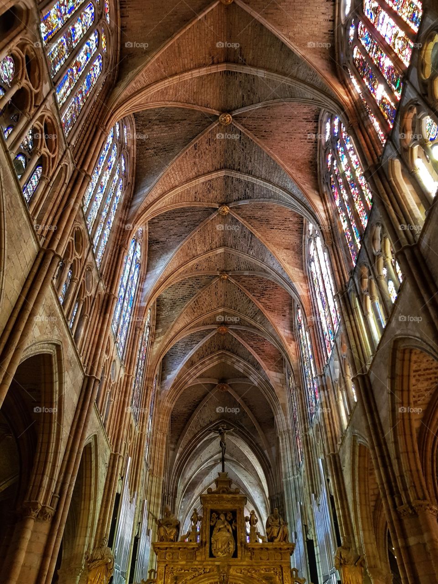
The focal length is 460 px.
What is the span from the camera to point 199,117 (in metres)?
17.8

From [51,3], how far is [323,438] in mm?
15185

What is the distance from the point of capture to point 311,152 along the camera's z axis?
718 inches

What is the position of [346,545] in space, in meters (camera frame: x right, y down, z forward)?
(3.30, 6.53, 11.88)

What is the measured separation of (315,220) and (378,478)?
9.58 m

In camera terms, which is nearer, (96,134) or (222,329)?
(96,134)

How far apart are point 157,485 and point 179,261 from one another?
1199 cm

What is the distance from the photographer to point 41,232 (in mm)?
9570

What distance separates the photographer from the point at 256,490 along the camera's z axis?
129 feet

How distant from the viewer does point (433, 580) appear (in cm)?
855

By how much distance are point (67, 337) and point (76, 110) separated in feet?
19.7

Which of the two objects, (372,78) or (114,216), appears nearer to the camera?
(372,78)

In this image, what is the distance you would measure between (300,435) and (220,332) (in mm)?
8132

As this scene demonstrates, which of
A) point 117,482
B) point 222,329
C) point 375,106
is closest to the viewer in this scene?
point 375,106

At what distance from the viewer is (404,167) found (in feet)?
33.2

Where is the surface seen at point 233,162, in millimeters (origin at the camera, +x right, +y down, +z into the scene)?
(603, -5442, 19312)

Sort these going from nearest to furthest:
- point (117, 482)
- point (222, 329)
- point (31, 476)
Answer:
1. point (31, 476)
2. point (117, 482)
3. point (222, 329)

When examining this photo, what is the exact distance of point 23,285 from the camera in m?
8.60

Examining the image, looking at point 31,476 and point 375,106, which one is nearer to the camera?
point 31,476

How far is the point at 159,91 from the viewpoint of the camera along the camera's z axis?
15.7 meters

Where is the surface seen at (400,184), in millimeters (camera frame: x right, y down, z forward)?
(4153, -2455, 10523)

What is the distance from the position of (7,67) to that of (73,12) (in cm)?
411

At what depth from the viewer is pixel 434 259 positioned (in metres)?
8.55
